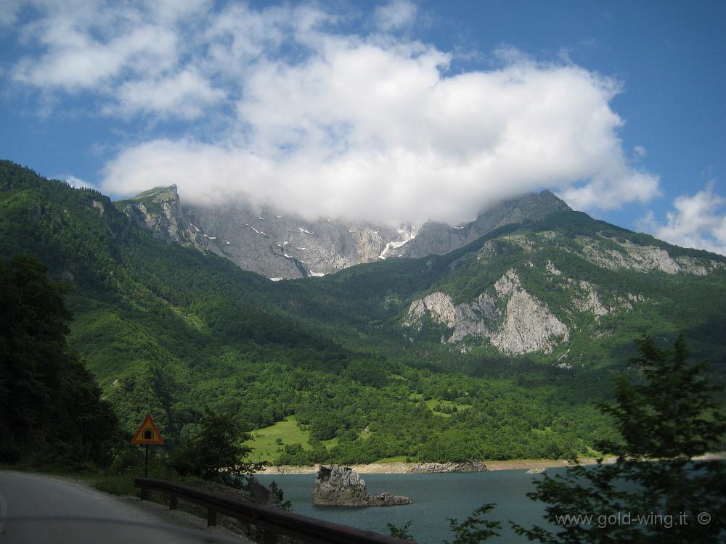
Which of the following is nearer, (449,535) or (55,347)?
(55,347)

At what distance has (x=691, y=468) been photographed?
292 inches

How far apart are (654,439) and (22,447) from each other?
3729 centimetres

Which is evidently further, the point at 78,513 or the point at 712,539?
the point at 78,513

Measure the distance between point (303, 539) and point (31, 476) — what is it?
2050 cm

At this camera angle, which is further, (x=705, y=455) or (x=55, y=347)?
(x=55, y=347)

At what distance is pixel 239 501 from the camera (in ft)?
40.7

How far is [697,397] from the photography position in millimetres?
8039

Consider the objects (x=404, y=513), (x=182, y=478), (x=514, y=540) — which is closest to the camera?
(x=182, y=478)

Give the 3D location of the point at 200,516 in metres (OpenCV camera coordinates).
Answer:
(-4.90, 7.34, 16.62)

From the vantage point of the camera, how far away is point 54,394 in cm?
3912

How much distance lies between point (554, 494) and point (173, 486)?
11150mm

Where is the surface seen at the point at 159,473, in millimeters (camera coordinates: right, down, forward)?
(-8332, 8243, 22641)

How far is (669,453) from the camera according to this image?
783 cm

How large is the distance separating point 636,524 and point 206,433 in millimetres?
22174

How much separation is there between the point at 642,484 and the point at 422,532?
169ft

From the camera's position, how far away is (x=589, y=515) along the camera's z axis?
320 inches

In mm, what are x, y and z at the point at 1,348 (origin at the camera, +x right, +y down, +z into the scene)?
(-21335, 4524, 32688)

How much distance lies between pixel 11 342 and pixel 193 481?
64.8ft

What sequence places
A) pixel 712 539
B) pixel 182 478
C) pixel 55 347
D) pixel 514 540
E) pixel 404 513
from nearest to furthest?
1. pixel 712 539
2. pixel 182 478
3. pixel 55 347
4. pixel 514 540
5. pixel 404 513

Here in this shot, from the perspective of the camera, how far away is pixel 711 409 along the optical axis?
784 centimetres

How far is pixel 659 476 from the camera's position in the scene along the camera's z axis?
7738 mm

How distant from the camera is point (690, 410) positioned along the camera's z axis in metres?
7.84
